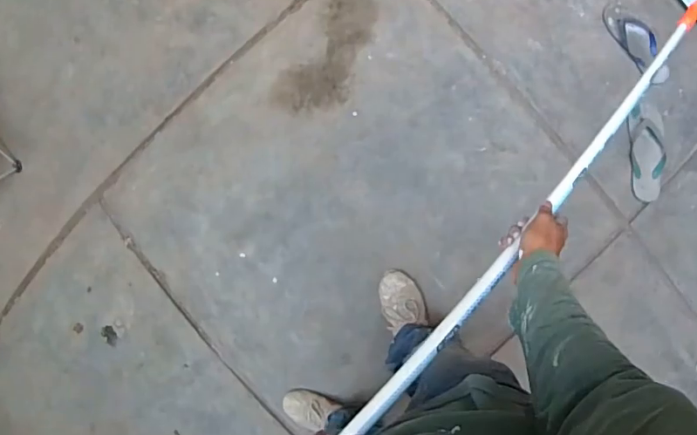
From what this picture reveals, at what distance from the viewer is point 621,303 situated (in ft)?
4.090

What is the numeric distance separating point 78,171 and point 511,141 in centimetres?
117.2

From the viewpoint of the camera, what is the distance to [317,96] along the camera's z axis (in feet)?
4.374

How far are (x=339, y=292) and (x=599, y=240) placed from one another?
66.4 centimetres

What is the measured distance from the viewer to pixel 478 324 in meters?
1.328

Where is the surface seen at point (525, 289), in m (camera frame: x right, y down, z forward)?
(0.199, 0.083, 0.585)

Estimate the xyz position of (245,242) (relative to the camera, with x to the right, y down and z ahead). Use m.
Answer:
(-0.259, 0.062, 1.341)

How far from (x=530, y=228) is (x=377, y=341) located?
2.449ft

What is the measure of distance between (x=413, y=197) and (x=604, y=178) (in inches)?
19.15

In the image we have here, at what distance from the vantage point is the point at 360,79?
131.6 centimetres

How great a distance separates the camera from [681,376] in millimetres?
1233

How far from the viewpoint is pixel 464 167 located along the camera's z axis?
1.304 metres

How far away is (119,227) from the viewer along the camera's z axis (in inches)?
54.04

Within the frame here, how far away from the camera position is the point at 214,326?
135.5 cm

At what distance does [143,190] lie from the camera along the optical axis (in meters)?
1.367

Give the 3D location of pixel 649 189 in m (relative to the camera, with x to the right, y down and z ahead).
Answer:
(0.762, -0.068, 1.219)

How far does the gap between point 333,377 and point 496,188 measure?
62.3cm
